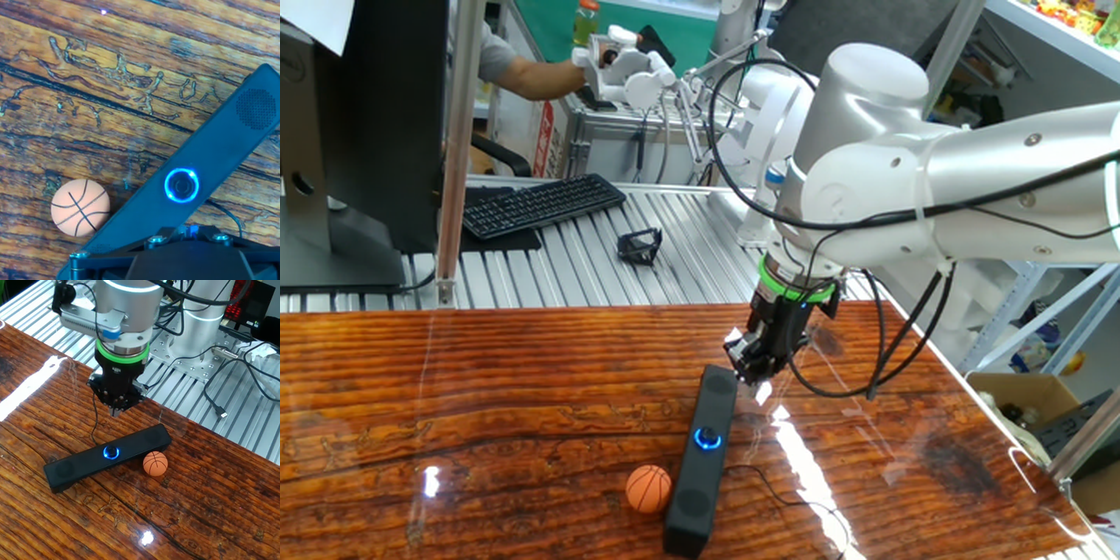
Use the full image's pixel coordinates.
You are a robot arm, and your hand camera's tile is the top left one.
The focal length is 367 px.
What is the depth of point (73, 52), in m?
0.42
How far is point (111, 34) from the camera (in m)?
0.43
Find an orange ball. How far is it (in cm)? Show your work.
Pixel: (81, 207)
Edge pixels: (50, 207), (109, 207)
Size in pixels = 109 - 50 = 59 px
Physical size ≈ 5.9 cm
Depth = focal length * physical size / size in pixels = 367 * 5.9 / 59 = 36.7 cm
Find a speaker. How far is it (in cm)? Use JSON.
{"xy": [244, 126], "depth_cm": 39.3}
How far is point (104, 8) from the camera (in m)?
0.43
